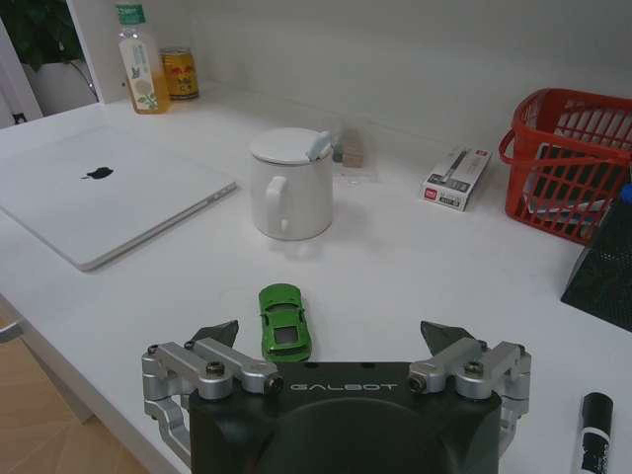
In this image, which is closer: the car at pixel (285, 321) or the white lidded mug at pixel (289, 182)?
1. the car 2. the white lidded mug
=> 1. the car
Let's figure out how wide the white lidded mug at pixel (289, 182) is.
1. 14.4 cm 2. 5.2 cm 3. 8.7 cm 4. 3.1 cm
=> 3. 8.7 cm
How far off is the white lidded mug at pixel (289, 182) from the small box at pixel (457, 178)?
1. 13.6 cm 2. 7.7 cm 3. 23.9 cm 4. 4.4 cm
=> 3. 23.9 cm
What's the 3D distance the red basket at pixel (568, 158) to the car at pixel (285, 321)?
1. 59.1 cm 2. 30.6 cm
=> 2. 30.6 cm
